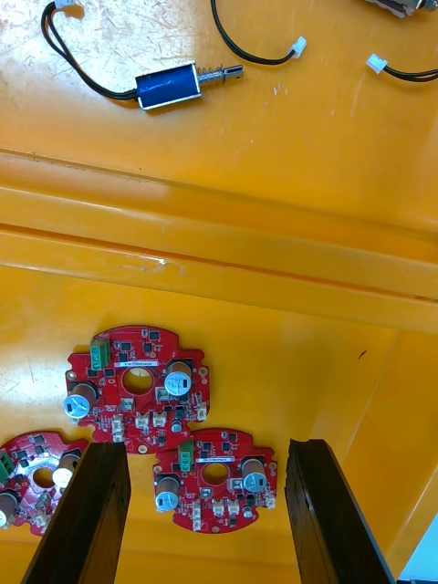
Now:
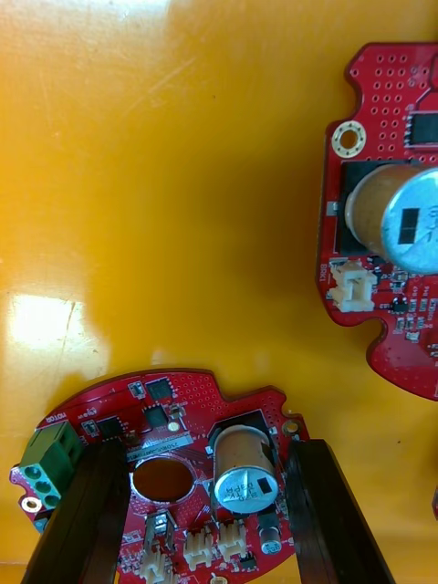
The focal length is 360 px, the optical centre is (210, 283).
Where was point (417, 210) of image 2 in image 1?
[70, 404]
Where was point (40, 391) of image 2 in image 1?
out of view
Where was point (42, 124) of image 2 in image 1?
out of view
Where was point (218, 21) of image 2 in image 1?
[35, 345]
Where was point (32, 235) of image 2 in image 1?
out of view
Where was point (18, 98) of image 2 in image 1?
out of view
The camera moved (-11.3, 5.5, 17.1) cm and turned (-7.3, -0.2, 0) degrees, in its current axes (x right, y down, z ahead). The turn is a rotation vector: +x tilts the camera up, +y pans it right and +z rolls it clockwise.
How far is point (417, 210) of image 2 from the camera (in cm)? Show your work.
Match in image 1: (70, 404)
Lens distortion: small
Corrected for the turn = (70, 404) rotated by (7.3, 0.2, 0) degrees = (76, 355)
Shift in x = 76 - 417 = -341 px
Pixels from centre = 76 - 210 = -134 px
Depth = (focal length * move right - pixels from centre * move ahead) / shift = (360 * (-11.3) - (-134) * 17.1) / (-341) = (-4068 - (-2291.4)) / (-341) = -1776.6 / (-341) = 5.2 cm
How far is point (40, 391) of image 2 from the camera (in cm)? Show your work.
Match in image 1: out of view, so can't triangulate
Depth by eye: about 9.9 cm
